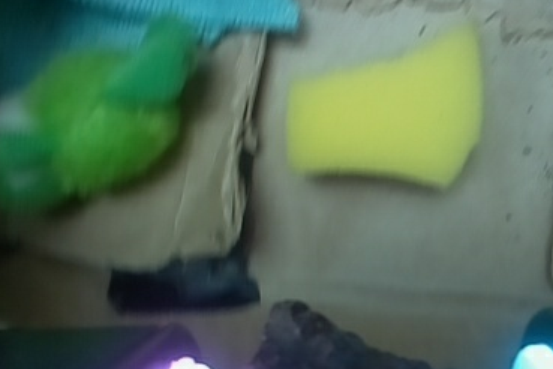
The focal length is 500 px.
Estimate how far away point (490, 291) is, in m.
0.167
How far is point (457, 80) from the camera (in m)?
0.134
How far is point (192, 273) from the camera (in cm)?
16.2
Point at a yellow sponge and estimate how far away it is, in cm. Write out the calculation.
Position in the image: (400, 117)
Edges: (288, 106), (481, 106)
Size in the image = 481 - 288 = 193 px
Physical size ≈ 5.3 cm
Distance from the camera = focal length × physical size / size in the image = 500 × 5.3 / 193 = 13.7 cm
